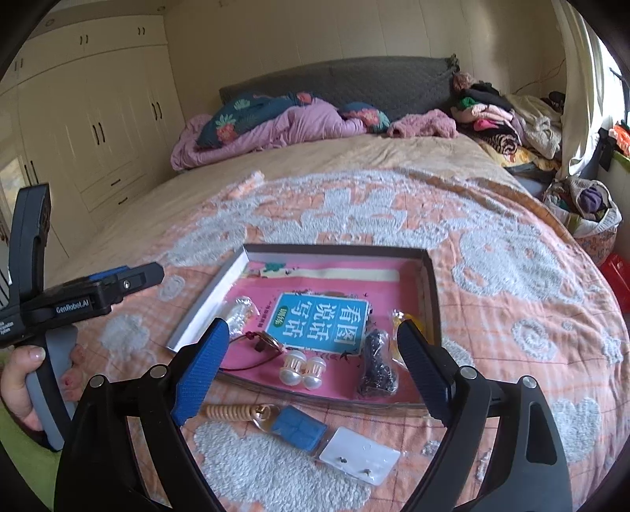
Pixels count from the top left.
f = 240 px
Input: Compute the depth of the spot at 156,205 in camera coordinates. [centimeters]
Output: It's roughly 95.6 cm from the lens.
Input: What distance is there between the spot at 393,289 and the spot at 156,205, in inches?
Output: It comes to 43.4 in.
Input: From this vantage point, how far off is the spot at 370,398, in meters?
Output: I'd say 0.202 m.
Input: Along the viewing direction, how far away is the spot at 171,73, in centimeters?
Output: Around 188.9 cm.
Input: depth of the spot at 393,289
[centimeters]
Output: It's 32.4 cm away.
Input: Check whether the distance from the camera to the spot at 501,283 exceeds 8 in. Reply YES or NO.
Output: YES
